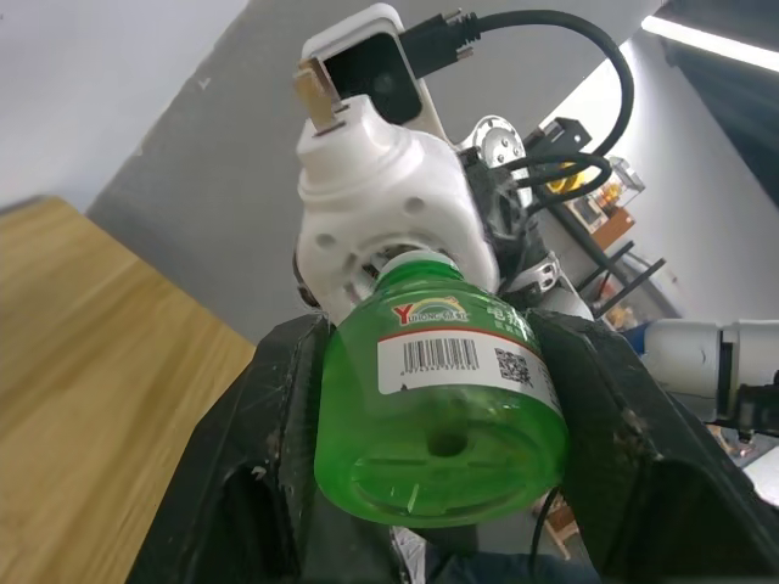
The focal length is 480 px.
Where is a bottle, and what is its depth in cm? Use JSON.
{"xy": [442, 434], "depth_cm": 6.7}
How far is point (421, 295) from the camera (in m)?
0.082
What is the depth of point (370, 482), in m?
0.074
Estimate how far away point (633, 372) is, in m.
0.069
